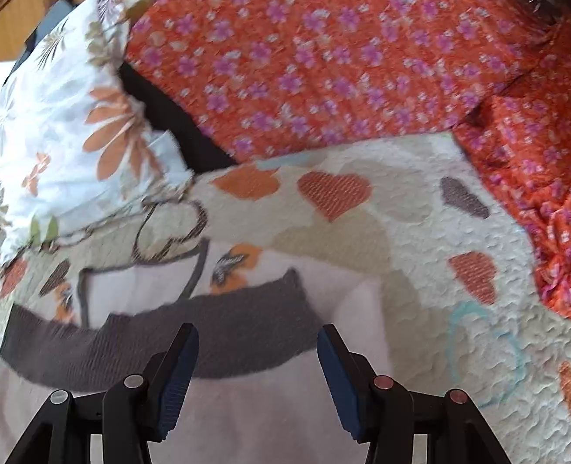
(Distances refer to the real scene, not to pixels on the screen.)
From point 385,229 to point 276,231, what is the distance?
10.9 centimetres

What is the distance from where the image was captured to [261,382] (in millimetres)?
136

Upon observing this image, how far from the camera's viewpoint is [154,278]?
0.238 m

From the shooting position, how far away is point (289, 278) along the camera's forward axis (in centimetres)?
21.1

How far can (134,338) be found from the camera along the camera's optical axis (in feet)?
0.570

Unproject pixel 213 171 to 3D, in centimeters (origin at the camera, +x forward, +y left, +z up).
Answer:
(42.2, 11.6, 10.2)

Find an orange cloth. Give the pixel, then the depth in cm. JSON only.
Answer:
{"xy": [327, 55], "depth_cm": 32.0}

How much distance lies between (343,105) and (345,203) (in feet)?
0.631

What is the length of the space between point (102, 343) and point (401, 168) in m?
0.387

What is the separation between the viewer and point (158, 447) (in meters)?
0.100

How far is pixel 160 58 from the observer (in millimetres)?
301

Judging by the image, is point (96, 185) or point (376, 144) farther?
point (376, 144)

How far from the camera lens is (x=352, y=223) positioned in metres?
0.263

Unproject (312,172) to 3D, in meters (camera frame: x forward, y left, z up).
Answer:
(0.343, -0.036, 0.078)

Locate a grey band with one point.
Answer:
(157,338)

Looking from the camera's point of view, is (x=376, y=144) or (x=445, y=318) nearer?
(x=445, y=318)

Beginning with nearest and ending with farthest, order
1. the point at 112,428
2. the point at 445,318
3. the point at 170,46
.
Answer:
the point at 112,428, the point at 445,318, the point at 170,46

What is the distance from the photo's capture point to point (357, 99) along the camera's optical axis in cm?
36.8

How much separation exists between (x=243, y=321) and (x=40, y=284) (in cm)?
34.1
